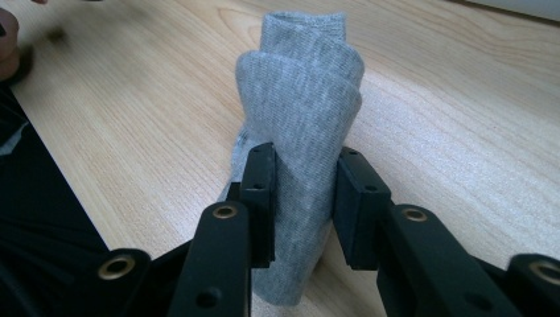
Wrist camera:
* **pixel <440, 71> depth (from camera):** 0.13 m
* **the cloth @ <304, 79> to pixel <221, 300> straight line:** 0.06 m
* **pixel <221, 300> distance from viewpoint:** 0.05 m
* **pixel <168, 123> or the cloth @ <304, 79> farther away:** pixel <168, 123>
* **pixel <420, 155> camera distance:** 0.12 m
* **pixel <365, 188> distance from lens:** 0.07 m
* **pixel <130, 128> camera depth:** 0.17 m
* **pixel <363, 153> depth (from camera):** 0.12 m
